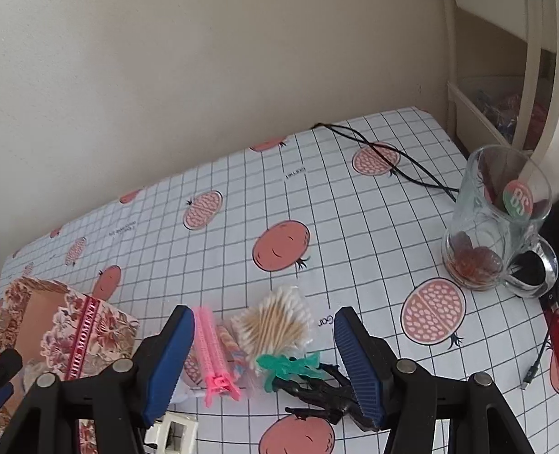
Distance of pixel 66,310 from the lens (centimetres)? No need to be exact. 22 cm
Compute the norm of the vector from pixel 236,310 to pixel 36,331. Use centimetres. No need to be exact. 38 cm
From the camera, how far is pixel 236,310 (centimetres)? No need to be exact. 29 cm
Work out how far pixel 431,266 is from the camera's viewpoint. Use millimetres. 254 mm
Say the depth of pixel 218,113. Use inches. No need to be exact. 18 in
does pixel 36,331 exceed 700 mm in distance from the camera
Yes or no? no
